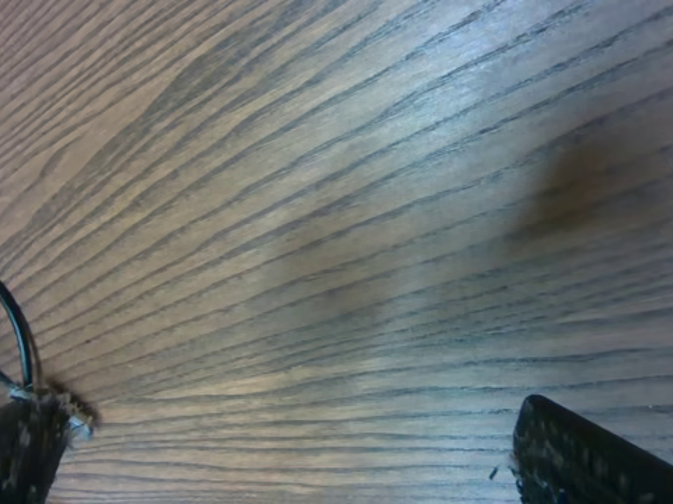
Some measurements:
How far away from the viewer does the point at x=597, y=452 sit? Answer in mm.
74 mm
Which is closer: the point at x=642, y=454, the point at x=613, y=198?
the point at x=642, y=454
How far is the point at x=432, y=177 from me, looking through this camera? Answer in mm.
140 mm
